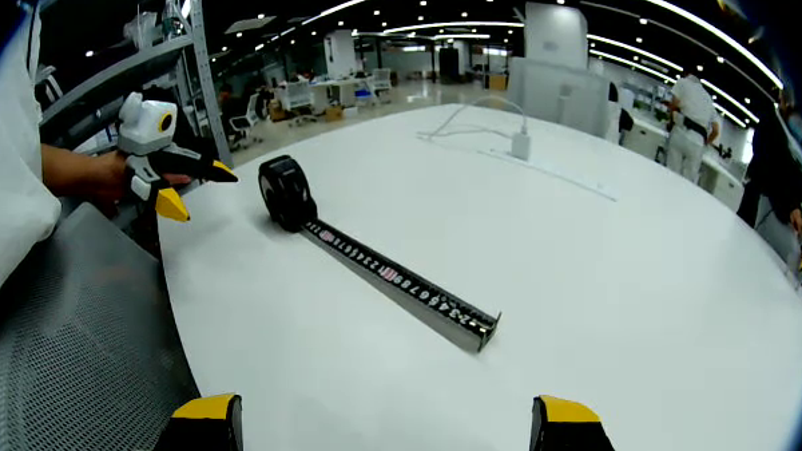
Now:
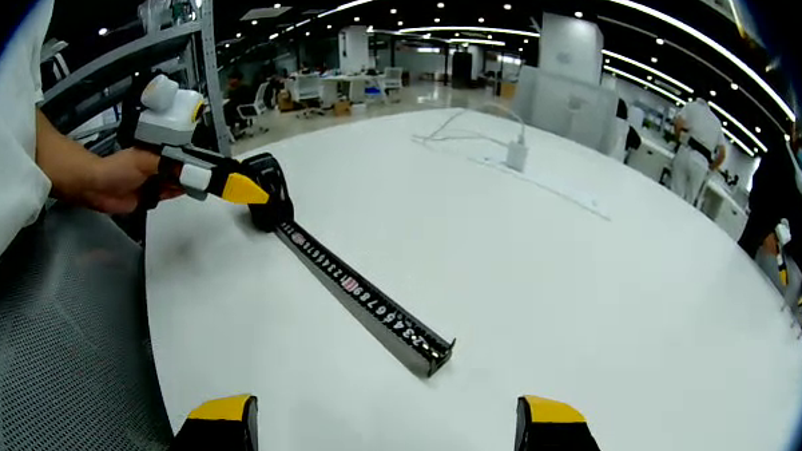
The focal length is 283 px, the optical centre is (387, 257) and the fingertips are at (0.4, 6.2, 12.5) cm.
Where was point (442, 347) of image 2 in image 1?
[489, 322]
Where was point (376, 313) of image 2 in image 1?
[420, 298]
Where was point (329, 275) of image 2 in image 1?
[366, 267]
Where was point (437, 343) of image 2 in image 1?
[483, 319]
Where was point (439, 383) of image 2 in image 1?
[487, 356]
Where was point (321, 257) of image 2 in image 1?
[354, 251]
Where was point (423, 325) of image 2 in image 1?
[467, 305]
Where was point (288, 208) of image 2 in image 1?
[311, 207]
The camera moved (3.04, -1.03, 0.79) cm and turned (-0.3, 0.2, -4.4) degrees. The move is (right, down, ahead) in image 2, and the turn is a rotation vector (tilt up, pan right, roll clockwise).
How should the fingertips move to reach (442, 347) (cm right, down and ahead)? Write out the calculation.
Same point in image 1: (489, 322)
Lens distortion: too large to triangulate
Depth by eye: about 18.1 cm
Right of the camera: about 3.7 cm
Down from the camera: about 6.0 cm
From the fingertips = (right, down, depth) - fingertips = (3.7, 6.0, 18.1) - (0.4, 6.2, 12.5) = (3.3, -0.2, 5.6) cm
Between the fingers? no
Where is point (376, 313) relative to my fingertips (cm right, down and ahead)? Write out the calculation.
Same point in image 1: (420, 298)
Lens distortion: small
With the camera's turn undone = (420, 298) rotated by (0.3, -0.2, 4.4) degrees = (416, 299)
Shift in x = 416 - 376 = 40 px
Pixels from centre = 416 - 387 = 29 px
Depth = (focal length * move right - pixels from centre * move ahead) / shift = (283 * 3.04 - 29 * 0.79) / 40 = (860.32 - 22.91) / 40 = 837.41 / 40 = 20.9 cm
Right of the camera = (x - centre x) * depth / focal length = (376 - 387) * 20.9 / 283 = -0.8 cm
Down from the camera = (y - centre y) * depth / focal length = (313 - 257) * 20.9 / 283 = 4.1 cm
From the fingertips = (right, down, depth) - fingertips = (-0.8, 4.1, 20.9) - (0.4, 6.2, 12.5) = (-1.2, -2.1, 8.4) cm
Between the fingers? no
